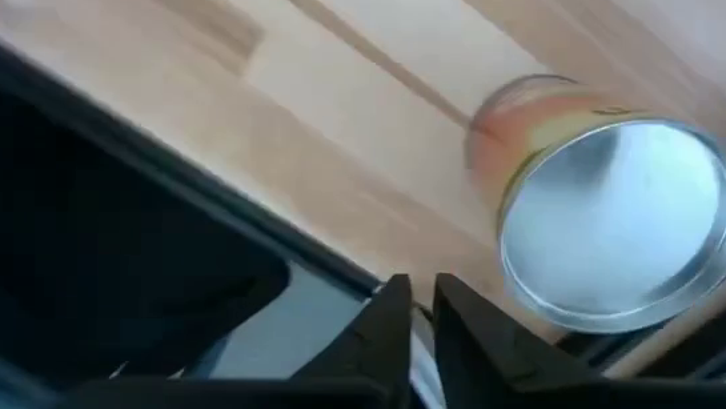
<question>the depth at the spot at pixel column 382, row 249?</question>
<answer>9.4 inches</answer>
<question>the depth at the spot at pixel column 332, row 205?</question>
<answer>9.1 inches</answer>
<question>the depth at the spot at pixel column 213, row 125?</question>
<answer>8.7 inches</answer>
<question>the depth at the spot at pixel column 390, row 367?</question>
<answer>2.4 inches</answer>
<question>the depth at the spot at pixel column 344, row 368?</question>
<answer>2.3 inches</answer>
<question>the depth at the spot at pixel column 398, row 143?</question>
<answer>8.4 inches</answer>
